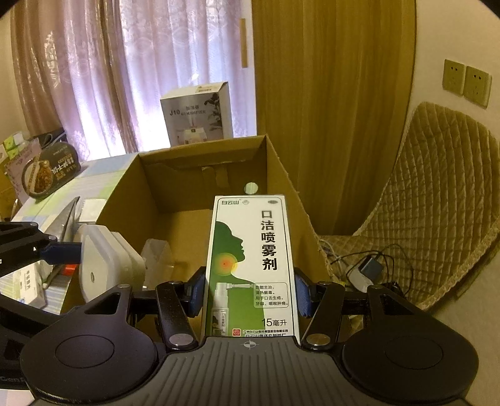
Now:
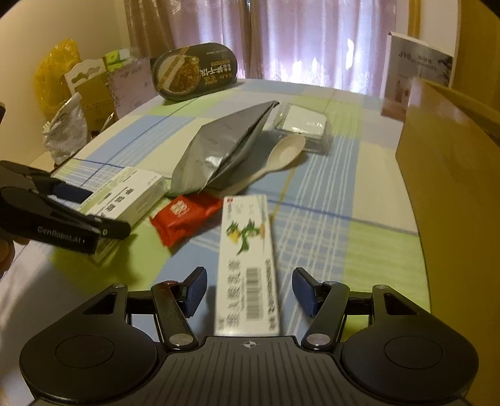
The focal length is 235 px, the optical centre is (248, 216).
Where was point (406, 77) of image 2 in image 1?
[182, 130]
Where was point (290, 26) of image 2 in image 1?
[150, 78]
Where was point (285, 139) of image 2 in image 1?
[79, 229]
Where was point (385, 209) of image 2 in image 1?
hidden
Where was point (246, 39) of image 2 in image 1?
[114, 102]
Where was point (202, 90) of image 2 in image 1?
[57, 184]
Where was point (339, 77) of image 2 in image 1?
hidden
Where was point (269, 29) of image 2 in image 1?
[132, 87]
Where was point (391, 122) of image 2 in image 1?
hidden
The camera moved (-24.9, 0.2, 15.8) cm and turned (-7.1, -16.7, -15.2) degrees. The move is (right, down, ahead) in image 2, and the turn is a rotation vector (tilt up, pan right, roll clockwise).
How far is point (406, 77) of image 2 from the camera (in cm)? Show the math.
Match in image 1: (182, 130)
Lens distortion: too large to triangulate
Depth by eye ≈ 31.3 cm
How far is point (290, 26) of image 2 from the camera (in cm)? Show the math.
Match in image 1: (150, 78)
Lens distortion: too large to triangulate
Depth by eye ≈ 101.8 cm
